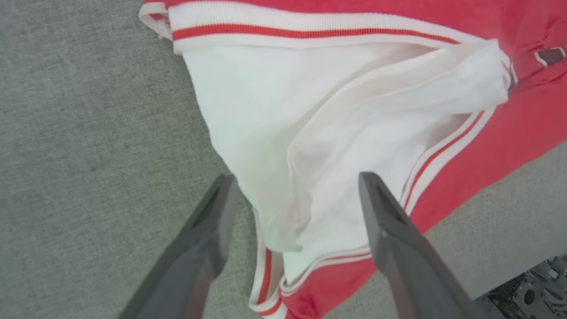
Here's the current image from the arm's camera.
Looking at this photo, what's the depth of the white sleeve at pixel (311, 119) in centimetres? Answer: 15.6 cm.
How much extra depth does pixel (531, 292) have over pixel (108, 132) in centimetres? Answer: 36.2 cm.
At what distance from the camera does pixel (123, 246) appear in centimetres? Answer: 16.2 cm.
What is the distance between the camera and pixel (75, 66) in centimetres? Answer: 14.6 cm.
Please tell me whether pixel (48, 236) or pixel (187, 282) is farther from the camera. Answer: Pixel (48, 236).
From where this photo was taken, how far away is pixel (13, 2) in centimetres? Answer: 14.0 cm.
